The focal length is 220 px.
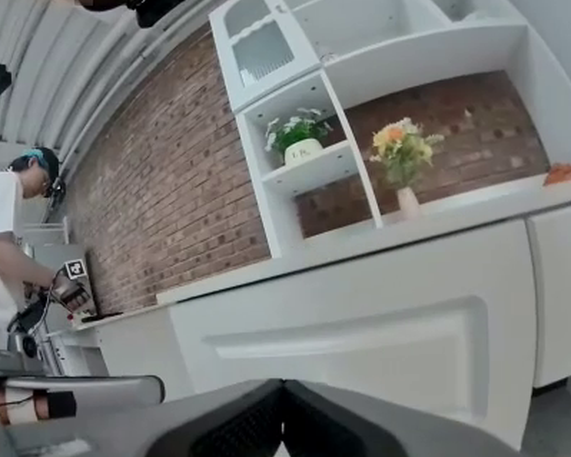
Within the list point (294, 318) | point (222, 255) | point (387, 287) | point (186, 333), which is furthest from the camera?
point (222, 255)

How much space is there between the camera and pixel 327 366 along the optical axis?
6.37 inches

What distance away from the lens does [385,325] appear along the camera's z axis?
14.6 cm

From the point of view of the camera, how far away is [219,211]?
106.8cm

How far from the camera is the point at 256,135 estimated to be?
0.690 metres

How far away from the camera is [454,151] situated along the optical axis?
687 mm

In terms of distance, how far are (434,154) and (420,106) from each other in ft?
0.660

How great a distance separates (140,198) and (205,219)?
2.133 ft

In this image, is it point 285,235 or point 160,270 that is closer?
point 285,235

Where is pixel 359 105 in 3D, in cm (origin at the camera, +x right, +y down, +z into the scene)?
(29.5, -50.4, 82.3)

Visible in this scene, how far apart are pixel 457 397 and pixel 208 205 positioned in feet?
3.784

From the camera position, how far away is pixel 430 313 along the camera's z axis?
0.437 ft

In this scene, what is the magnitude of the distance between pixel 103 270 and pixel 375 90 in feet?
7.499

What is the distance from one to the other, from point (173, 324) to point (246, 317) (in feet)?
0.401

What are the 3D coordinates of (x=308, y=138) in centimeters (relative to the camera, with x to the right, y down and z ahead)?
(6.6, -26.5, 62.9)

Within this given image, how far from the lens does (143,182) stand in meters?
1.343

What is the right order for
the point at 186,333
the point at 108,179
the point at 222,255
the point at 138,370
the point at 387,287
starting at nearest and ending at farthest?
the point at 387,287 → the point at 186,333 → the point at 138,370 → the point at 222,255 → the point at 108,179

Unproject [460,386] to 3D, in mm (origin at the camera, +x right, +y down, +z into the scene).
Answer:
(143, 118, 116)

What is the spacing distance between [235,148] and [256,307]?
100.9 centimetres

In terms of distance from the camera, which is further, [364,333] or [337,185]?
[337,185]

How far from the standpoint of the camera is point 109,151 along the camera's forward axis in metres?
1.613

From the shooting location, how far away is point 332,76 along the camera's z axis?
0.610 metres

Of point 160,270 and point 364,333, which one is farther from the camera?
point 160,270
